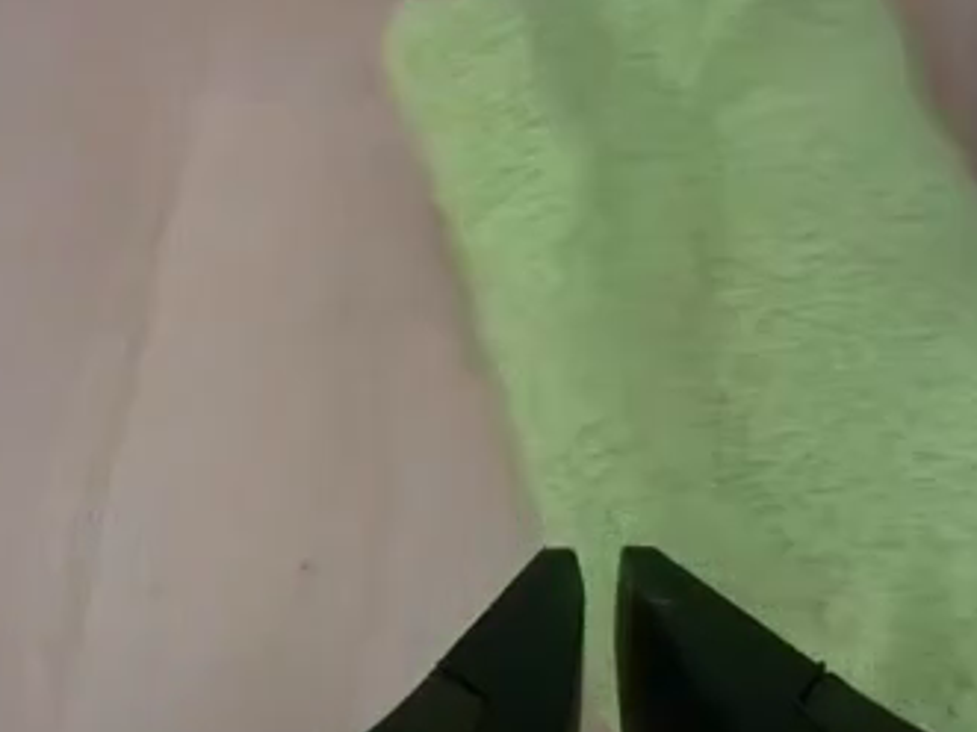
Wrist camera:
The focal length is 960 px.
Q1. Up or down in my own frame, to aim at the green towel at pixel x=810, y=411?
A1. up

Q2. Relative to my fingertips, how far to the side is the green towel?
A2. right: 34 millimeters

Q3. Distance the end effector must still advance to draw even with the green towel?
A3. 37 millimeters

